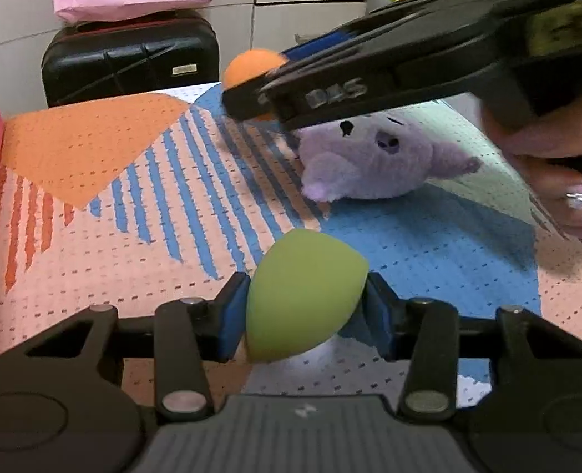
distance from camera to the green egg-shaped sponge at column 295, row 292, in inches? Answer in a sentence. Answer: Measured from the camera, the green egg-shaped sponge at column 295, row 292 is 5.5 inches away.
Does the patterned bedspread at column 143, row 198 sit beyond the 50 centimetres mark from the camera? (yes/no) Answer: No.
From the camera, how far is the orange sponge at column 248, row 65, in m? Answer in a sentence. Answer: The z-distance from the camera to the orange sponge at column 248, row 65 is 0.199 metres.
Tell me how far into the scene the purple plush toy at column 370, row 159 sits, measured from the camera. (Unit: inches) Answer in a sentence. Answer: The estimated depth of the purple plush toy at column 370, row 159 from the camera is 7.8 inches.
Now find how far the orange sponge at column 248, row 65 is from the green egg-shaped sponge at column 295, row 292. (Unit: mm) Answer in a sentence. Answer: A string stretched from the green egg-shaped sponge at column 295, row 292 to the orange sponge at column 248, row 65 would measure 124 millimetres.
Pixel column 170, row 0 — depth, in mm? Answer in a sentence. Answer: From the viewpoint of this photo, pixel column 170, row 0 is 658 millimetres away.
